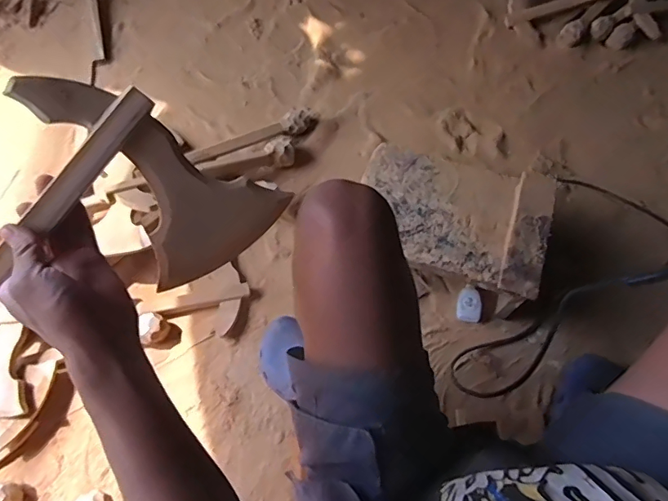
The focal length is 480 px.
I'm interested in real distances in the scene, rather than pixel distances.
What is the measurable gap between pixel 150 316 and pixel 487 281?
583mm

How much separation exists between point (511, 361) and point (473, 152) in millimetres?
461

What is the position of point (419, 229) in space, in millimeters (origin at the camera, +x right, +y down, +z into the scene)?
(144, -35, 805)

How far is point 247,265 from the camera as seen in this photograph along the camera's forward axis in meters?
0.945

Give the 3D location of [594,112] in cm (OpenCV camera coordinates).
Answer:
(59.5, -31.7, 109.6)

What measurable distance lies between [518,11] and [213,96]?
0.773 m

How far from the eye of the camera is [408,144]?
3.552 ft

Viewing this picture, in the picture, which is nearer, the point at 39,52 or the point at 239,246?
the point at 239,246

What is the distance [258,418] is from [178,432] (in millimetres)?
466

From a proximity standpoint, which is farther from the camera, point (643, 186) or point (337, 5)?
point (337, 5)

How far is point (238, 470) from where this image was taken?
802mm

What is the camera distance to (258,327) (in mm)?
896

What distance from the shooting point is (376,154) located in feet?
2.858

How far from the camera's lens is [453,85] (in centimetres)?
114.8

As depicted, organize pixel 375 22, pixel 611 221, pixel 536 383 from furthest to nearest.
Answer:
pixel 375 22, pixel 611 221, pixel 536 383

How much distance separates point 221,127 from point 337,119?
0.260 meters

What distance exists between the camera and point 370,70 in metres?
1.158

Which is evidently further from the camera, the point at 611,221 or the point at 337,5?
the point at 337,5

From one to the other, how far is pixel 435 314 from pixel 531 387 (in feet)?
0.670

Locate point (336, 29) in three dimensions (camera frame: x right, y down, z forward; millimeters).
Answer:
(7, -558, 1209)

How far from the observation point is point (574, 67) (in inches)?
45.11

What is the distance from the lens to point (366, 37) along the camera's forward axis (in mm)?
1206

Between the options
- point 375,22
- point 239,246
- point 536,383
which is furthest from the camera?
point 375,22
